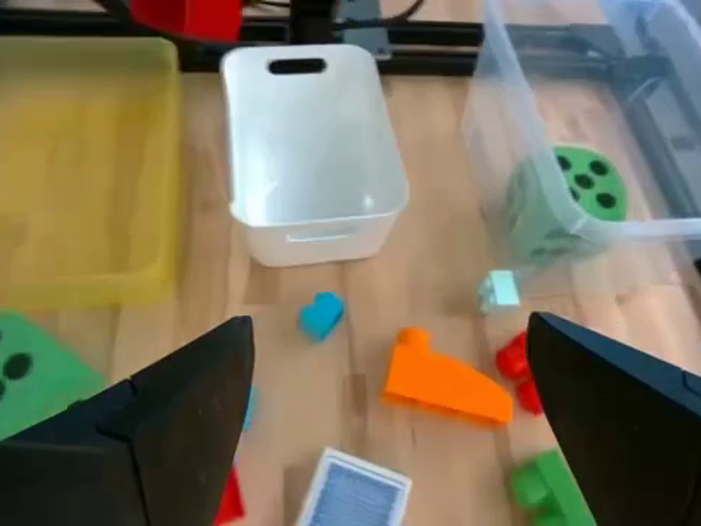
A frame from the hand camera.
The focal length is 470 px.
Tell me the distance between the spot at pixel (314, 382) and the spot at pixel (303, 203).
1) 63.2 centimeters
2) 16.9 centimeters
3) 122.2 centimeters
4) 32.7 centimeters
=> 2
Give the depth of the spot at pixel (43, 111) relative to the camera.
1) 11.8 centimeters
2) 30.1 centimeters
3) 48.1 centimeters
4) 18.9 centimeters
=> 3
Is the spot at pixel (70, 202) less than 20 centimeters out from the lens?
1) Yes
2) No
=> 2
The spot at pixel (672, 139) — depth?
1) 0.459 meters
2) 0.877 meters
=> 1
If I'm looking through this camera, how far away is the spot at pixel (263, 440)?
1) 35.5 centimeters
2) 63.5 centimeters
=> 1
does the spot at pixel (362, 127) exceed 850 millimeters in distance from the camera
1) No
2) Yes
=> 1
